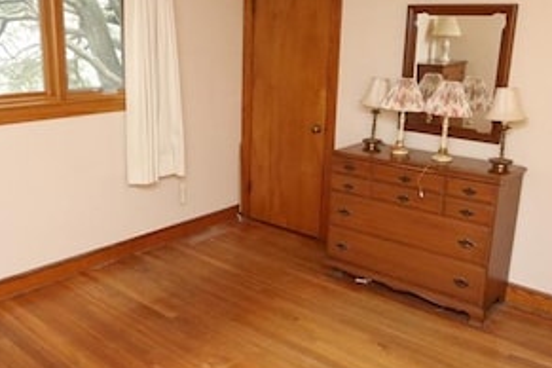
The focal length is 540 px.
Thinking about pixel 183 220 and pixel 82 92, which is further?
pixel 183 220

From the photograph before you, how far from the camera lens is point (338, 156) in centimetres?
346

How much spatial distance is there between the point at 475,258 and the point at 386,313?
1.91ft

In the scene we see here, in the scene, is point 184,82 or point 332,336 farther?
point 184,82

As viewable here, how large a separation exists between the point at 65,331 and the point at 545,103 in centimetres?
290

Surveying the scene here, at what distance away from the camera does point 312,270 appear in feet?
12.3

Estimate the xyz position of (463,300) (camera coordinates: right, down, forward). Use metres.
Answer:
(1.03, 0.64, 3.17)

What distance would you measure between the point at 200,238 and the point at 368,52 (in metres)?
1.88

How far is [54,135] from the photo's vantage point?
319 cm

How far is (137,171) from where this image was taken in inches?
143

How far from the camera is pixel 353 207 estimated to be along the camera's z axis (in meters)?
3.46

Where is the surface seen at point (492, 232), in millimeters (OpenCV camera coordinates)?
(1138, 250, 3024)

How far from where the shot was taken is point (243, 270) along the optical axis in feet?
12.2

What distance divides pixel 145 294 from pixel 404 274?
158cm

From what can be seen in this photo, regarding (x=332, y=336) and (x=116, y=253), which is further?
(x=116, y=253)

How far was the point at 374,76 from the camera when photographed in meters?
3.70

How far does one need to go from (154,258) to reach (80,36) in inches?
62.9

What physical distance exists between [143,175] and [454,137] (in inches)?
80.1

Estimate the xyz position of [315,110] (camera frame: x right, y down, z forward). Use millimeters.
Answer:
(279, -555, 4060)

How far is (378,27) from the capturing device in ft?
11.9

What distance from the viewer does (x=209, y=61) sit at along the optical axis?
13.4ft
